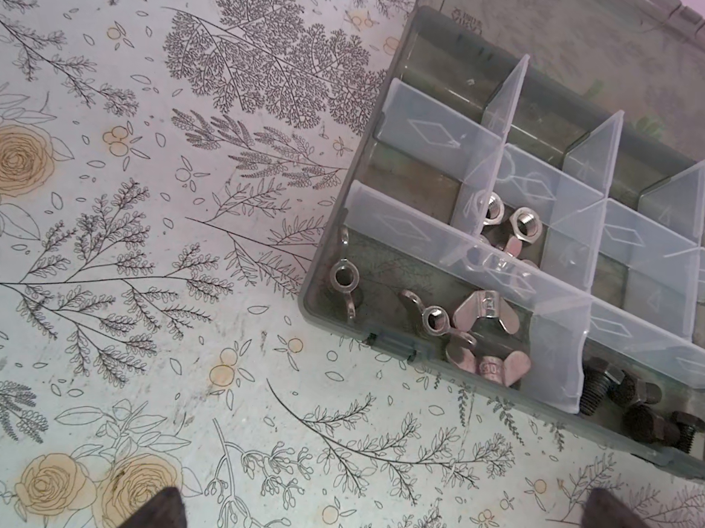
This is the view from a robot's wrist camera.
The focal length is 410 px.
From the current fingertip position, the translucent smoky-grey plastic organizer box located at (606, 12) is reached by moving 208 mm to the right, 125 mm up and 372 mm forward.
